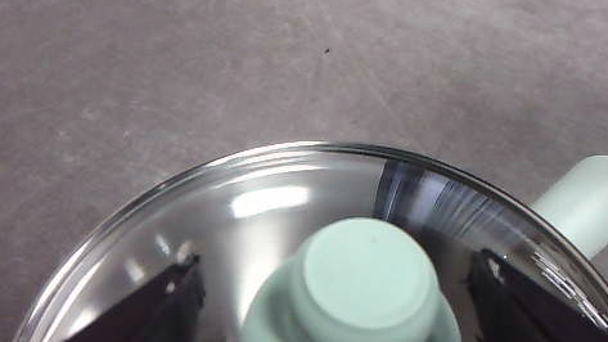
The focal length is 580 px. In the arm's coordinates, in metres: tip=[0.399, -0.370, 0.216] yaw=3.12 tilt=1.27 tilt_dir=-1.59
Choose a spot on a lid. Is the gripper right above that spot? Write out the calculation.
Lid: pixel (242, 210)
Where the gripper would land: (343, 270)
Gap right in the image ≈ -0.031 m
Gap up in the image ≈ 0.053 m
Image right, in the arm's axes = (cos(yaw), sin(yaw)) = (cos(3.12), sin(3.12)) = (-1.000, 0.022)
Image up, in the arm's axes = (-sin(yaw), cos(yaw)) = (-0.022, -1.000)
Move = gap right × image right + gap up × image up = -0.031 × (-1.000, 0.022) + 0.053 × (-0.022, -1.000) = (0.030, -0.054) m
New position = tip + move = (0.399, -0.370) + (0.030, -0.054) = (0.429, -0.424) m
Length of the move = √(0.030² + (-0.054)²) = 0.062 m
Lined up (within 0.02 m)? 0.062 ≥ 0.02, so no
